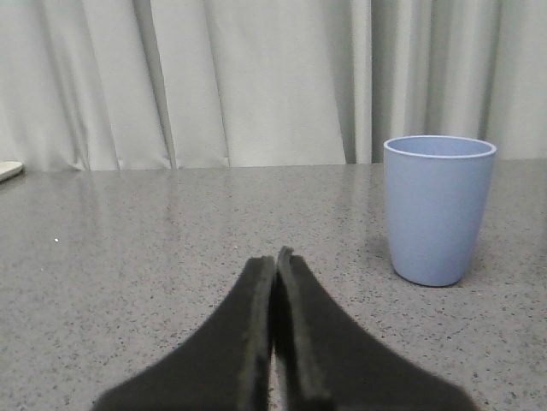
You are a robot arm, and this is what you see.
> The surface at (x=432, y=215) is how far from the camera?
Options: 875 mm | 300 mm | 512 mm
300 mm
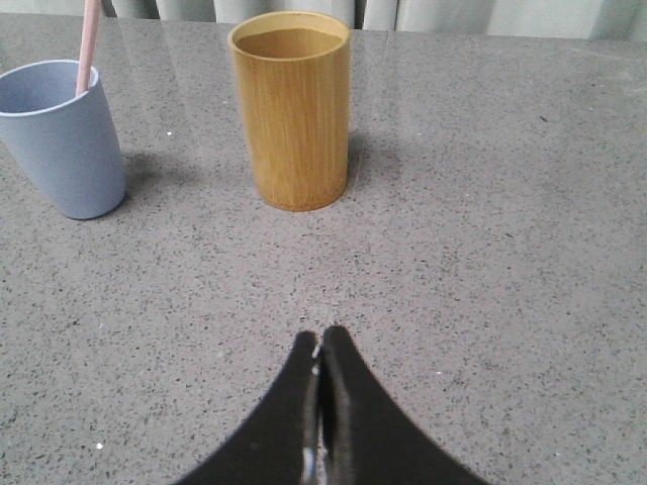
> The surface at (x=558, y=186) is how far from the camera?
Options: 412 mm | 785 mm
412 mm
